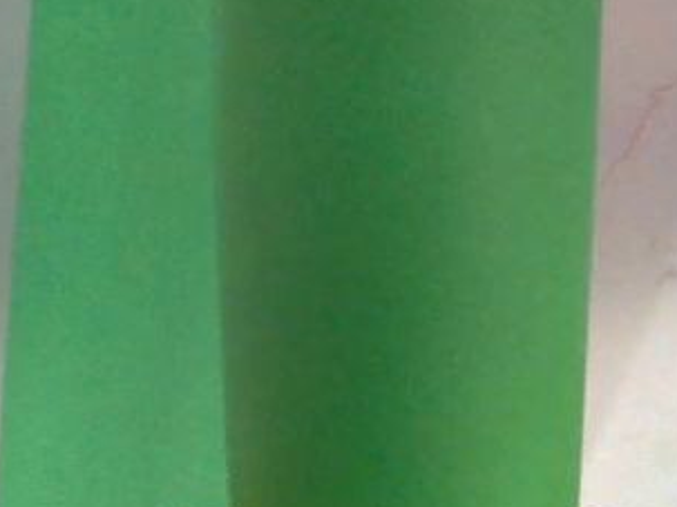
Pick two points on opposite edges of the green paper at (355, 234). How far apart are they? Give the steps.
Real size ≈ 2.6 cm
Endpoints: (222, 234), (590, 234)
Size in the image = 590 - 222 = 368 px
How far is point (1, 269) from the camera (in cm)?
12.6
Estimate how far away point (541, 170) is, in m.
0.06
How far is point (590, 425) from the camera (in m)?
0.19
